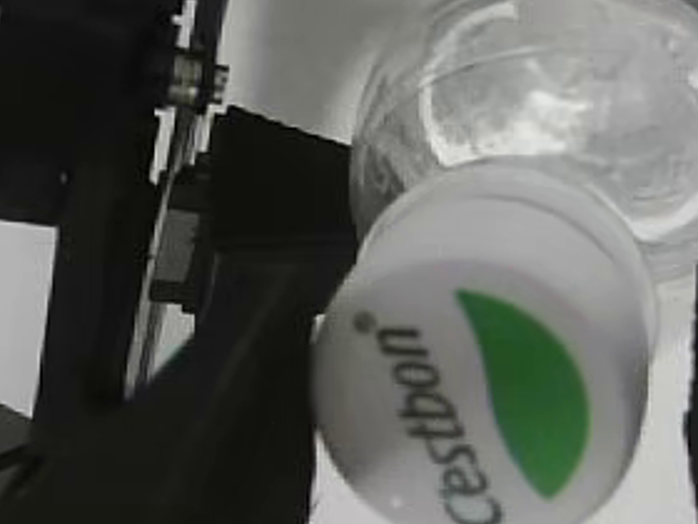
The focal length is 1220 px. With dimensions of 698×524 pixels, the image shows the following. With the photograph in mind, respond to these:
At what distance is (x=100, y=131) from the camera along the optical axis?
0.582 feet

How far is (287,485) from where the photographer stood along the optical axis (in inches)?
4.37

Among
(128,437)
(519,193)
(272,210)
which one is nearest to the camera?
(128,437)

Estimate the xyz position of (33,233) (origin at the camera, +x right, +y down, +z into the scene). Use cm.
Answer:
(-8.0, -0.8, 33.1)

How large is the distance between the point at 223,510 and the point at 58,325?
0.120 m

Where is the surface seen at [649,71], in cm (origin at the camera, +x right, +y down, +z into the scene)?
(4.1, -2.6, 16.2)

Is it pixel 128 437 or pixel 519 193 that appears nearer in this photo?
pixel 128 437

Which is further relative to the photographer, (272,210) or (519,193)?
(272,210)

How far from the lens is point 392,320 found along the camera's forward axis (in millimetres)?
111

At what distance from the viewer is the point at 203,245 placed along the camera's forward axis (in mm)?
208

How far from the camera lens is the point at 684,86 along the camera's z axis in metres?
0.163

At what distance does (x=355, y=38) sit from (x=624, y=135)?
0.135m

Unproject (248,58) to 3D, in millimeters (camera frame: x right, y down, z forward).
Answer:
(-24, -49, 295)

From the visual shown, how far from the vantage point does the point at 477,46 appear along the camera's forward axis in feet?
0.538

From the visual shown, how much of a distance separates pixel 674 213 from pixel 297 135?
8.8cm

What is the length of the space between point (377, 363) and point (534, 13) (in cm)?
7.1

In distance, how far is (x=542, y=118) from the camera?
0.524 feet

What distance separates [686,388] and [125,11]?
18.7cm

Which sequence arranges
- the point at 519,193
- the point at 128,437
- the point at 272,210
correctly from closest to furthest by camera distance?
the point at 128,437
the point at 519,193
the point at 272,210

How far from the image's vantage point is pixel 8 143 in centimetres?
17.7

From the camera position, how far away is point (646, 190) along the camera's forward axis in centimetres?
16.1

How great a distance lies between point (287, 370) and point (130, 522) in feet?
0.096
